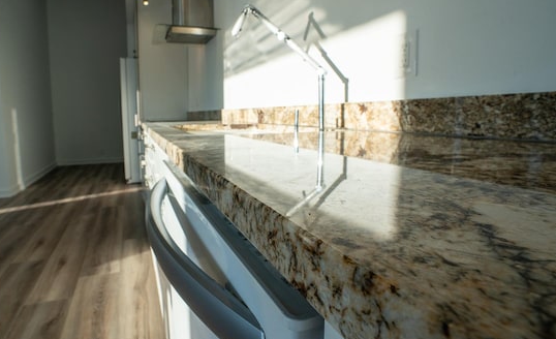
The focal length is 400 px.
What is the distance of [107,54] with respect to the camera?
6.93m

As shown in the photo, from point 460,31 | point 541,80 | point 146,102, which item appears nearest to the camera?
point 541,80

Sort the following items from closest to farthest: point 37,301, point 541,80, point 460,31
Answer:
point 541,80 < point 460,31 < point 37,301

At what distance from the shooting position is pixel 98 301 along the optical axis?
1858 millimetres

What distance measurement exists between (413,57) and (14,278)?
2.20 metres

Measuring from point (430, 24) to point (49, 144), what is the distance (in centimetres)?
654

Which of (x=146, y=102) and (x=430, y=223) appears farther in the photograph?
(x=146, y=102)

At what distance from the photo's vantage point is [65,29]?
668 cm

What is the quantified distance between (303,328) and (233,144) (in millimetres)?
644

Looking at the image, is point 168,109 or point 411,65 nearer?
point 411,65

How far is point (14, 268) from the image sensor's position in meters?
2.21

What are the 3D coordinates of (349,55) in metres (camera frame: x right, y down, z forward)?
(0.27, -0.43, 1.51)

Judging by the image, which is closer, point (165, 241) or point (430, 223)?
point (430, 223)

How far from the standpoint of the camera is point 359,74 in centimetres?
148

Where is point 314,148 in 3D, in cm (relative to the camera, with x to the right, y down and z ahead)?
(7, -4, 78)

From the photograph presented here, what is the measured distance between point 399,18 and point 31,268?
2.27 metres

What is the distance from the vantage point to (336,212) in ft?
0.90

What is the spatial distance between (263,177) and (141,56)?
4487 mm

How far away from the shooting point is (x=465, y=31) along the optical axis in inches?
41.1

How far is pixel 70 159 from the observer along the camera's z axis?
691cm

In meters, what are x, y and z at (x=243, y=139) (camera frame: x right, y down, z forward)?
(-0.10, -0.08, 1.09)

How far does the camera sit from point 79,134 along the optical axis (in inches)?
274

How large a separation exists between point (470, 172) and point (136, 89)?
4.94 m
